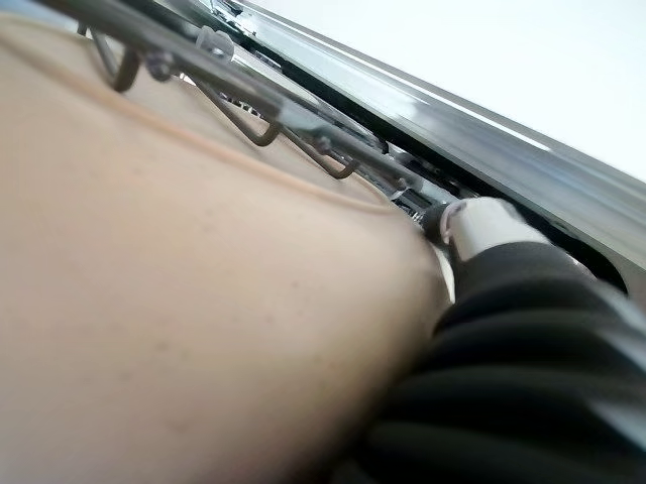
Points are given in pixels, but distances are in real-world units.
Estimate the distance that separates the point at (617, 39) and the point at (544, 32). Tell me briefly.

It comes to 1.0 inches.

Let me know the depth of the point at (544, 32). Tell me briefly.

Maybe 5.1 inches.

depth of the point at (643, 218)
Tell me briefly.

Approximately 4.4 inches.

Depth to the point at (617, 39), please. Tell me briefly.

Roughly 4.5 inches from the viewpoint.

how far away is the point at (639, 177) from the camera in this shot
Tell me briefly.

4.3 inches from the camera.

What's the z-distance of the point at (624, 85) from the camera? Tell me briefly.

Close to 4.4 inches.

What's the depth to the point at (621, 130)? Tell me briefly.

Its depth is about 4.4 inches.

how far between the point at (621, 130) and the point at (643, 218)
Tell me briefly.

Looks like 1.3 inches.

